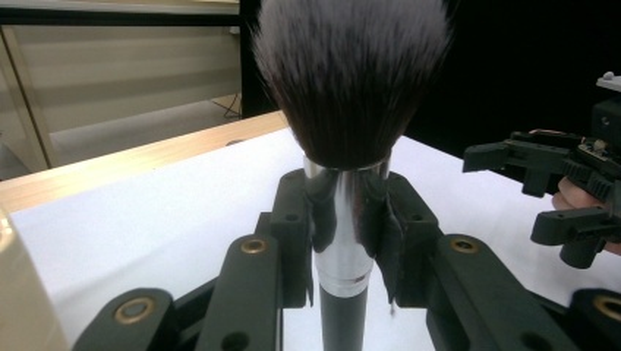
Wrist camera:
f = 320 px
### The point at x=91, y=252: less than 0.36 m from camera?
Yes.

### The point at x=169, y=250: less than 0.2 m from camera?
No.

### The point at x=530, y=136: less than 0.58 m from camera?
Yes.

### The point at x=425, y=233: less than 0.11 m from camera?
Yes.

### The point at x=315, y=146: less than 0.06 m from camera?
No.

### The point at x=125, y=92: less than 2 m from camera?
Yes.

